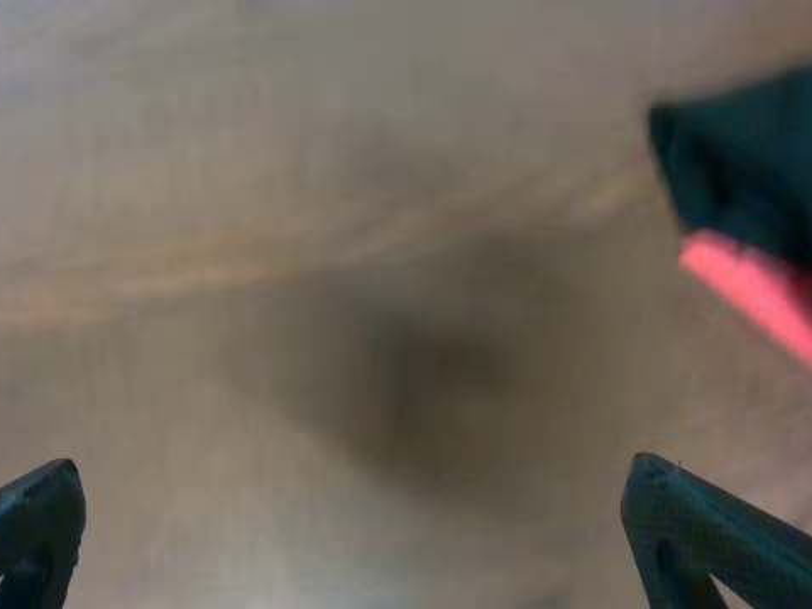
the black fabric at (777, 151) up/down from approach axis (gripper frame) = up: 2.9 cm
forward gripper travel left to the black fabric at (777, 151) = 19.9 cm
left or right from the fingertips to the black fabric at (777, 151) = right
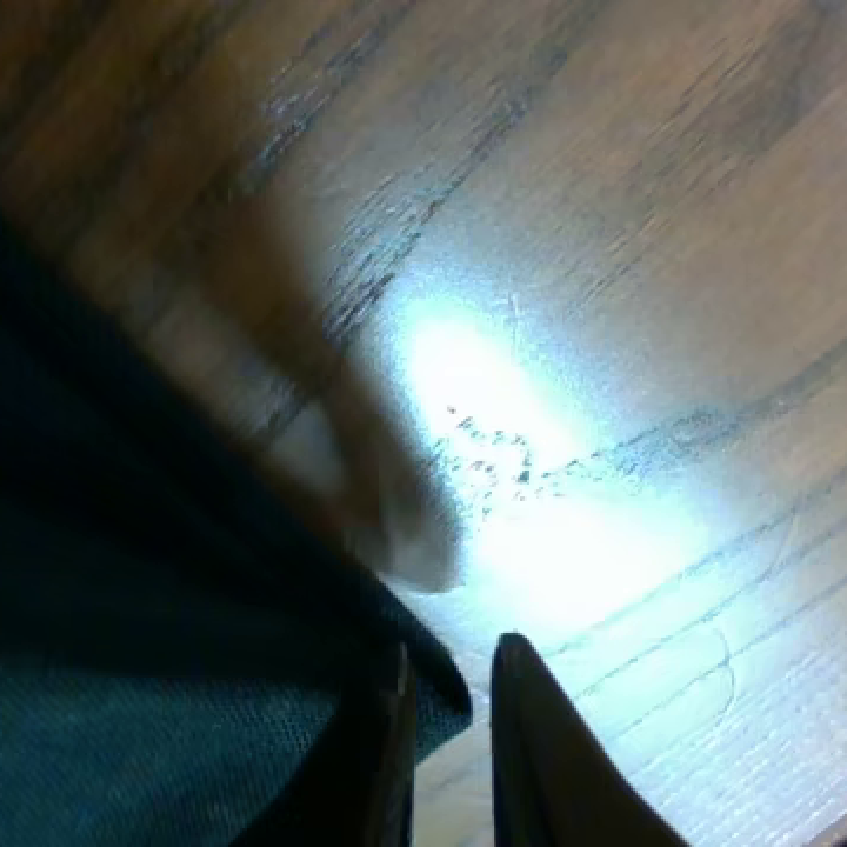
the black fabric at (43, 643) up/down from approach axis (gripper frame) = up: 1.3 cm
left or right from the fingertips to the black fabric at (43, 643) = left
